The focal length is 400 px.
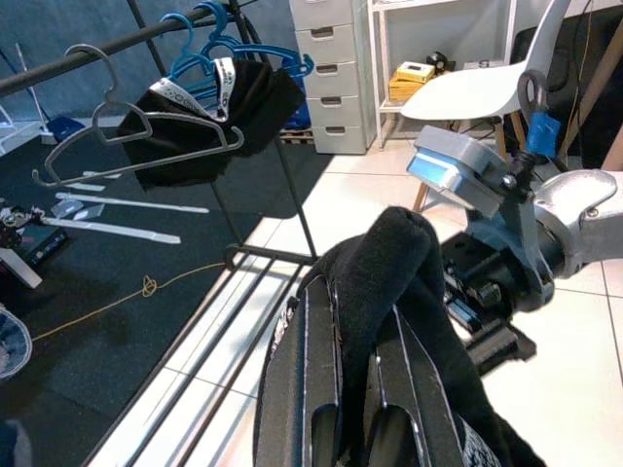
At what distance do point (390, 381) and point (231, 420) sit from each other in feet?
3.42

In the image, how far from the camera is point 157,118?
0.71 metres

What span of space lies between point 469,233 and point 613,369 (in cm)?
97.6

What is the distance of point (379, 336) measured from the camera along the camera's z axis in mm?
78

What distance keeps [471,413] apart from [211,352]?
1.09 m

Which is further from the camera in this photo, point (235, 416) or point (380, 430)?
point (235, 416)

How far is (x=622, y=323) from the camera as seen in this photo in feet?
3.29

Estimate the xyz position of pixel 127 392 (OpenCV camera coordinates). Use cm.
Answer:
(-51.2, 44.5, 106.5)

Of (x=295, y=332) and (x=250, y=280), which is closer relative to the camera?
(x=295, y=332)

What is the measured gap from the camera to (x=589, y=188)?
24.4 centimetres

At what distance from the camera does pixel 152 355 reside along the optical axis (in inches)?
44.70

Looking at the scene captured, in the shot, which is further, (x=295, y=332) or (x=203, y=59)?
(x=203, y=59)

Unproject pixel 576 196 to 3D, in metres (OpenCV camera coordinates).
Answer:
(0.166, -0.021, 0.245)

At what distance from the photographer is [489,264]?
231 millimetres

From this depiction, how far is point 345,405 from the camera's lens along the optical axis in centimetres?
7.4

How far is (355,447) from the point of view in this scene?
74mm

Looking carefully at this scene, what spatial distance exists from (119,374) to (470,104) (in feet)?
4.22

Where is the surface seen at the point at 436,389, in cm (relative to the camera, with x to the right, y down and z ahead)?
(2.2, 2.8, 6.8)

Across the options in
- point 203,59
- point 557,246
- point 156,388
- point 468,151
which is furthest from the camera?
point 156,388

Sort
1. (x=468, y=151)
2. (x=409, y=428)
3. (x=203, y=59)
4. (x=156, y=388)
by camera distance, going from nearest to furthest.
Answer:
(x=409, y=428), (x=468, y=151), (x=203, y=59), (x=156, y=388)

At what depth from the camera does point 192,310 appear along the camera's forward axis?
1.24 metres

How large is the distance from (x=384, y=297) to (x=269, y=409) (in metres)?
0.03

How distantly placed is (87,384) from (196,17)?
3.310ft
